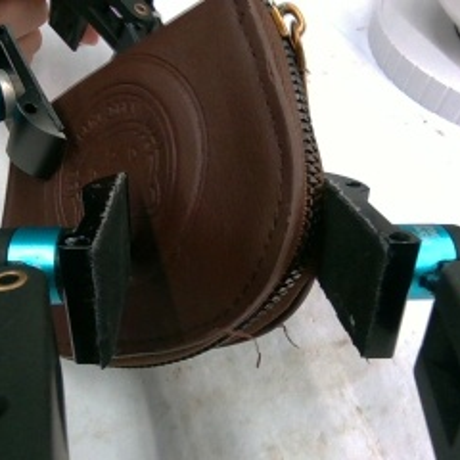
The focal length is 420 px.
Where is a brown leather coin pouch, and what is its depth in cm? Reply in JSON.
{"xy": [186, 117], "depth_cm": 10.0}
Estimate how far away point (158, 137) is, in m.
0.10
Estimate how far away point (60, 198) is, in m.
0.12
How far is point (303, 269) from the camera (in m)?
0.10
